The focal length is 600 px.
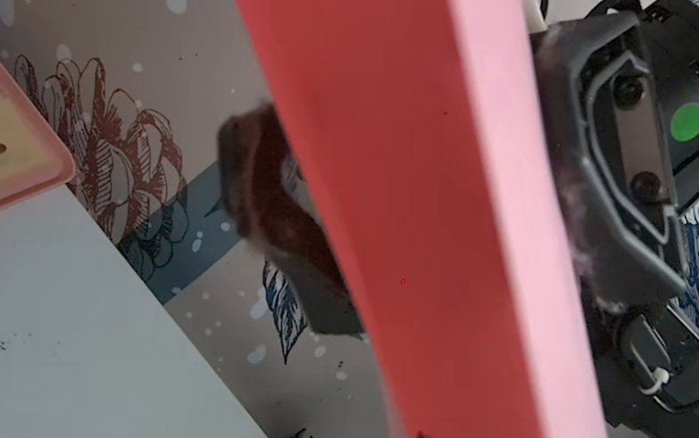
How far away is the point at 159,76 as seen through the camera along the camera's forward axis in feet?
2.23

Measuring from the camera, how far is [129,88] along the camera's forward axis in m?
0.69

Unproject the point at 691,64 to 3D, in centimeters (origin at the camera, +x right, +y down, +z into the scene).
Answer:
(13.4, -5.6, 21.8)

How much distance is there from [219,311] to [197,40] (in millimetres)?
298

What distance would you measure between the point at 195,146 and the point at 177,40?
0.11 m

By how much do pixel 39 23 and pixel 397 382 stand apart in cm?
70.7

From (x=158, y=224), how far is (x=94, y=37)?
209 millimetres

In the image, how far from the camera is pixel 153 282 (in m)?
0.76

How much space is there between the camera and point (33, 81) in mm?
706

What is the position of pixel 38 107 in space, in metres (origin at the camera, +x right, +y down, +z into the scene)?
(-0.349, -0.123, 0.714)

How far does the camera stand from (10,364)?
0.51 metres

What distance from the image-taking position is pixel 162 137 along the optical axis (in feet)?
2.30

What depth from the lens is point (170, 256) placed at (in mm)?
742

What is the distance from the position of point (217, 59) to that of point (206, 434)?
361 millimetres

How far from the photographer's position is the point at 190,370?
2.205ft

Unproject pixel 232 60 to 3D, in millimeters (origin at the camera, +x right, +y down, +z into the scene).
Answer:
(-126, -166, 663)

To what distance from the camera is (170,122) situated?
69.4cm
